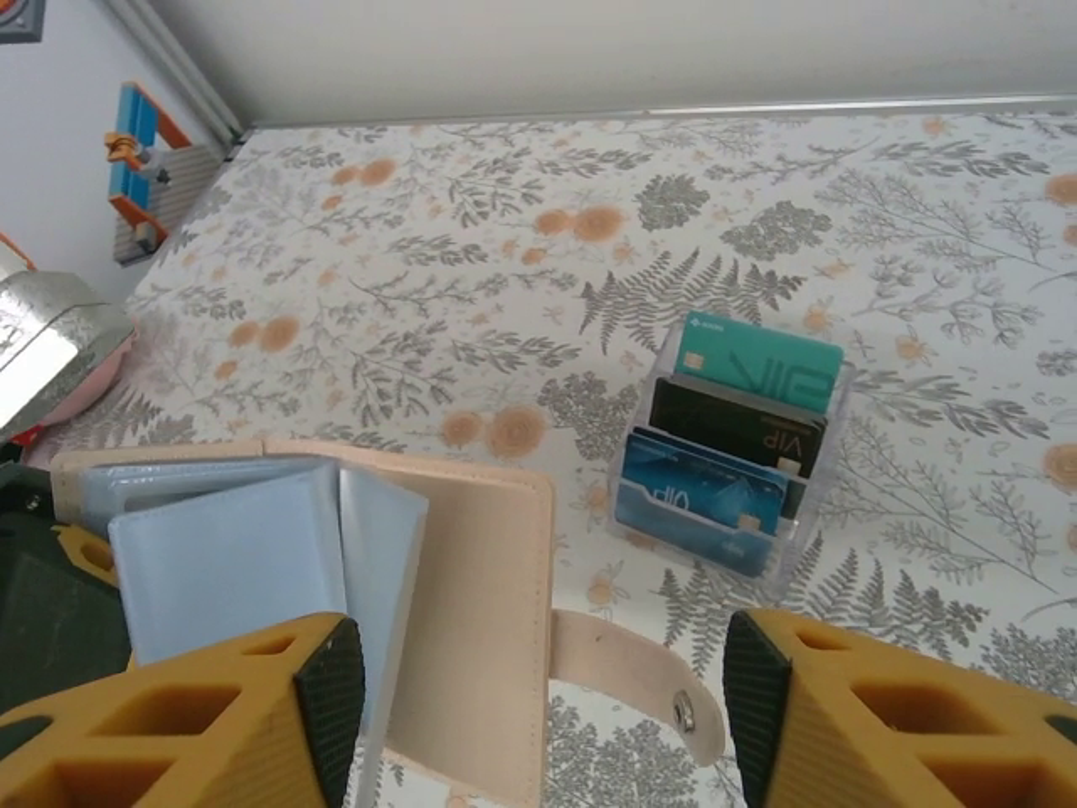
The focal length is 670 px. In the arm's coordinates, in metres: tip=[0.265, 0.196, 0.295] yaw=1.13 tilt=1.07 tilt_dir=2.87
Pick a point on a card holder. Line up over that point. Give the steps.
Card holder: at (463, 590)
Where the gripper would land: (719, 783)
Gap right in the image ≈ -0.055 m
Gap up in the image ≈ 0.042 m
Image right, in the arm's axes = (cos(yaw), sin(yaw)) = (cos(1.13), sin(1.13)) = (0.427, 0.904)
Image up, in the arm's axes = (-sin(yaw), cos(yaw)) = (-0.904, 0.427)
Move = gap right × image right + gap up × image up = -0.055 × (0.427, 0.904) + 0.042 × (-0.904, 0.427) = (-0.061, -0.032) m
Goal = tip + move = (0.265, 0.196) + (-0.061, -0.032) = (0.204, 0.164) m
Distance to move = √((-0.061)² + (-0.032)²) = 0.069 m
Lined up before the move (within 0.02 m)? 0.069 ≥ 0.02, so no
